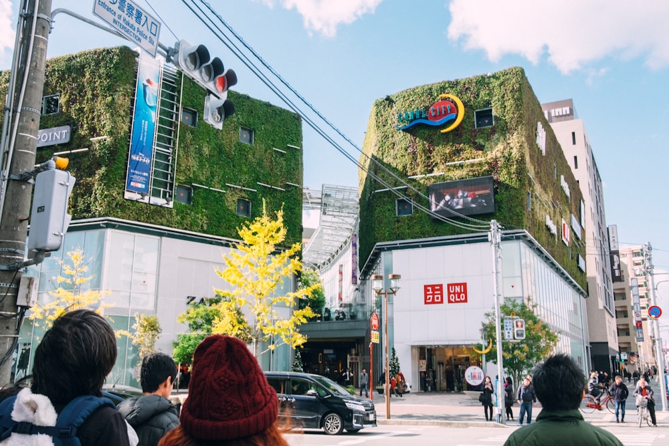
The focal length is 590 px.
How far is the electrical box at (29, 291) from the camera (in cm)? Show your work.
Endpoints: (30, 276), (25, 307)
Real span ≈ 35.3 cm
Apparent span = sqrt((30 - 25)^2 + (307 - 276)^2) = 31 px
Distance from the camera = focal length * real span / apparent span = 590 * 35.3 / 31 = 671.8 cm
